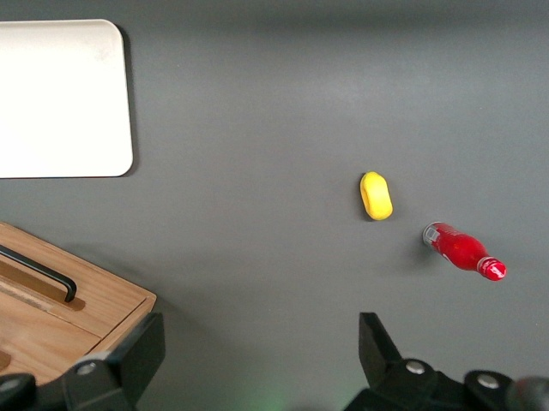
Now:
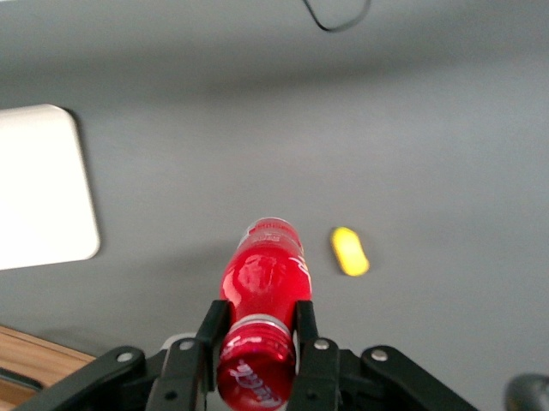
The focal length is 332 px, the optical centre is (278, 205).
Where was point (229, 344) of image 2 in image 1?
moved
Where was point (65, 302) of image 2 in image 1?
[94, 218]
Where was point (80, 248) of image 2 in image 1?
[116, 166]
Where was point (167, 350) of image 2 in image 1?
on the gripper
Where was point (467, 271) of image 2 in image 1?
[485, 230]
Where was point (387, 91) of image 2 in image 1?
[431, 43]
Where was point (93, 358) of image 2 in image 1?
[115, 275]
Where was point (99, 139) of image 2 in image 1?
[146, 60]
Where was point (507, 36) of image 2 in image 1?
out of view
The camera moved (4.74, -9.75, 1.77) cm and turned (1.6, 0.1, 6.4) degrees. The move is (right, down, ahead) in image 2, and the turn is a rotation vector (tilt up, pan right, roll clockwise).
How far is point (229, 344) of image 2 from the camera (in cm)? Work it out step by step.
Match in image 1: it moved, so can't triangulate
Depth ≈ 10.8 cm
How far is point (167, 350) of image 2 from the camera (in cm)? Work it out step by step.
Match in image 1: it moves with the camera, so can't triangulate
Depth ≈ 10.7 cm
